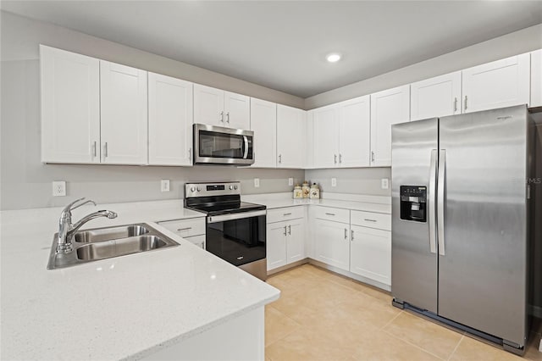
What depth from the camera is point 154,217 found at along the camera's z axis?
2262mm

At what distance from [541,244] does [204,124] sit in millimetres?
3379

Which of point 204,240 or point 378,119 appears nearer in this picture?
point 204,240

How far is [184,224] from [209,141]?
3.07 feet

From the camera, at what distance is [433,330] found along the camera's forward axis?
2100 mm

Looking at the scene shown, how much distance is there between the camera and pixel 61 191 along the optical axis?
2.24 m

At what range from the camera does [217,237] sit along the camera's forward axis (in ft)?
8.33

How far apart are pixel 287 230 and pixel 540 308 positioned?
2457 millimetres

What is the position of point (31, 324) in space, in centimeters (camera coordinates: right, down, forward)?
(-62, 37, 67)

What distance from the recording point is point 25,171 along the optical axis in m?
2.10

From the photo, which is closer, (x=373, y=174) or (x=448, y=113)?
(x=448, y=113)

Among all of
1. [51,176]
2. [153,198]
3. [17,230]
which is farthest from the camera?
[153,198]

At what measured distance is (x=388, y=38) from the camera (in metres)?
2.42

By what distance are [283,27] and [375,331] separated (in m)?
2.66

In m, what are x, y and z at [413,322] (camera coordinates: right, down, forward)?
(1.22, 1.21, 2.21)

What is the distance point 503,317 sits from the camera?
1.87 meters

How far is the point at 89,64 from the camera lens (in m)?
2.14

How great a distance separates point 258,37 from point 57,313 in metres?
2.46

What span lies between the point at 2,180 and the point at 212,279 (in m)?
2.20

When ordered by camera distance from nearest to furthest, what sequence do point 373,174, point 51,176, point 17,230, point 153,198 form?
1. point 17,230
2. point 51,176
3. point 153,198
4. point 373,174

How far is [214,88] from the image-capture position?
2.94 metres

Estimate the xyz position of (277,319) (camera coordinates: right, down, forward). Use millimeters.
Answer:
(56, 1216, 2268)
